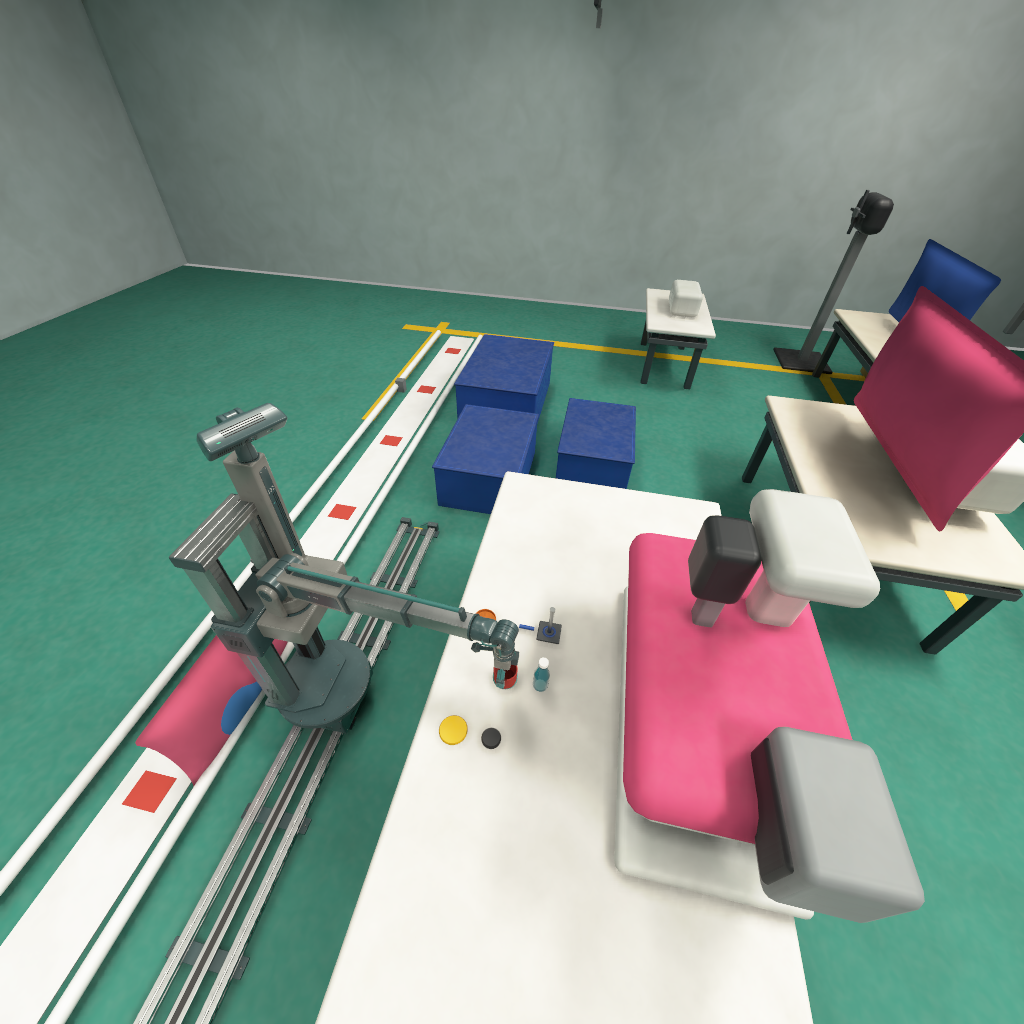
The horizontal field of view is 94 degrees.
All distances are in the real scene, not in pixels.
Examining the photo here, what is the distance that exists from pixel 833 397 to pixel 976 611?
10.354 feet

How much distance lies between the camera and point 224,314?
6.06m

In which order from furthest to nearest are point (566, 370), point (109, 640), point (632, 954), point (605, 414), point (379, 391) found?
point (566, 370), point (379, 391), point (605, 414), point (109, 640), point (632, 954)

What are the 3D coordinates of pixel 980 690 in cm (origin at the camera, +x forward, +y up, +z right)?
(257.1, -97.5, 255.8)

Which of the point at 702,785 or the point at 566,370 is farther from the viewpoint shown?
the point at 566,370

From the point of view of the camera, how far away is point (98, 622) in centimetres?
271.8

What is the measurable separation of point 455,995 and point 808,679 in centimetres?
118.6

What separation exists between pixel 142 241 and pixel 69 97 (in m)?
1.56

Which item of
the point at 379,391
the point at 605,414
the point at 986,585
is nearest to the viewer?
the point at 986,585

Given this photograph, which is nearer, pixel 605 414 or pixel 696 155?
pixel 605 414

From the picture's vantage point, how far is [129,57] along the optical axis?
5855 mm

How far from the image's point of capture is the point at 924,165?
5.08 meters

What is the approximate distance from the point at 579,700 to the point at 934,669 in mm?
2375

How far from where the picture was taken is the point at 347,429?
4231 millimetres

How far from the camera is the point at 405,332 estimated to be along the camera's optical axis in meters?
5.82

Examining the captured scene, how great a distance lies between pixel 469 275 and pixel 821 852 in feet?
23.79

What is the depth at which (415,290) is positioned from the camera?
6.92 meters

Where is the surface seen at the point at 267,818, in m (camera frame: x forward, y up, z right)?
(2.029, -1.320, -1.053)

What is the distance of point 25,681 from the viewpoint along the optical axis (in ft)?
8.04

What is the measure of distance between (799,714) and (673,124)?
640.8 cm

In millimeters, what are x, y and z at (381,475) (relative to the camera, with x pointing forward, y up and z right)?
(3757, 291, -1041)

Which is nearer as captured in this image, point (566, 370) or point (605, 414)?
point (605, 414)

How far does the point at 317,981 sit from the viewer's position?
168.1cm
